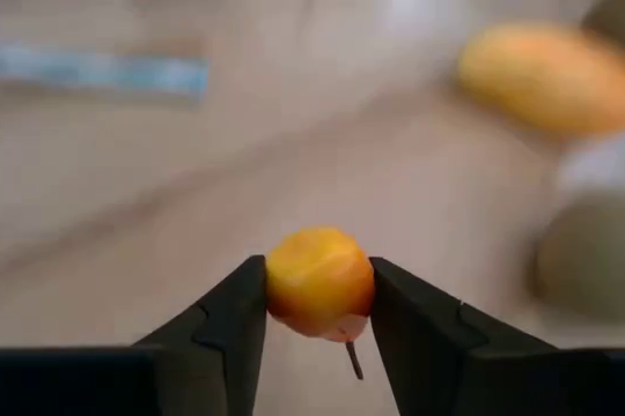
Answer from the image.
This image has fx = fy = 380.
[request] Does the small round orange fruit surpass 0.04 m in width? True or false?
[reply] false
